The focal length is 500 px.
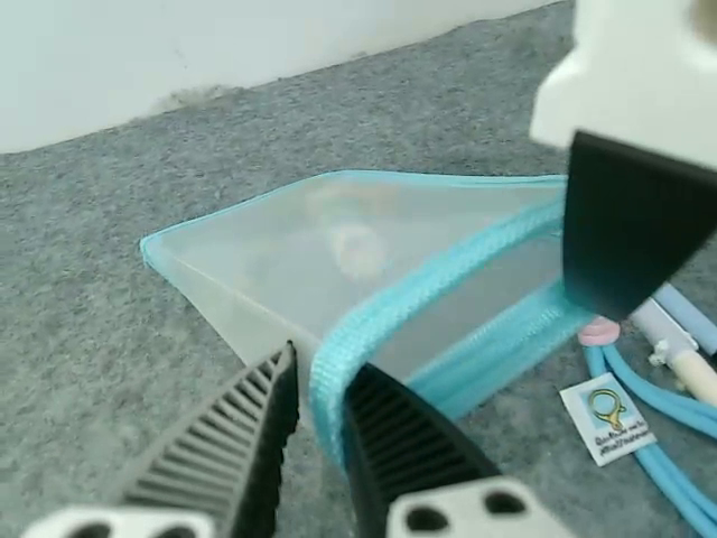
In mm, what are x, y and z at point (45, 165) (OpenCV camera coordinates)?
(-211, -71, 345)

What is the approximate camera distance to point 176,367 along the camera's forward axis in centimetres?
22.4

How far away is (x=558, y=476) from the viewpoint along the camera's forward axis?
17.7 centimetres

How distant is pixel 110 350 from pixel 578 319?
0.201 metres

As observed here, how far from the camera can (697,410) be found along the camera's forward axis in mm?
183

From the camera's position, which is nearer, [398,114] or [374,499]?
[374,499]

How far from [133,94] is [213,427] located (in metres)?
0.346

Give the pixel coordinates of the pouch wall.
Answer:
(354, 248)

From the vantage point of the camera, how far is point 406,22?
0.426m

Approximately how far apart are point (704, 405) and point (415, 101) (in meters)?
0.254

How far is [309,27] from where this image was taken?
0.399 metres

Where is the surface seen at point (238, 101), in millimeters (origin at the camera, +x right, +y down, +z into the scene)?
(-89, -126, 382)

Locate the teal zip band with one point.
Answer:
[371,313]

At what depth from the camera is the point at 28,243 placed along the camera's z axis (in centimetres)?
29.0

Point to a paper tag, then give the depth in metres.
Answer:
[605,417], 0.187 metres

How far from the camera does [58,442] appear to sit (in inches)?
8.13

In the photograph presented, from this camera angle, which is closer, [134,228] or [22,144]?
[134,228]

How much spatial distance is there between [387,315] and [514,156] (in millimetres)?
219

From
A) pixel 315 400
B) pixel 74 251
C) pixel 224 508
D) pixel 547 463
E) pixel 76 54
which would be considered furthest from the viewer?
pixel 76 54

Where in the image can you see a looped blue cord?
(645, 388)

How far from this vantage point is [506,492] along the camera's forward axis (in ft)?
0.254
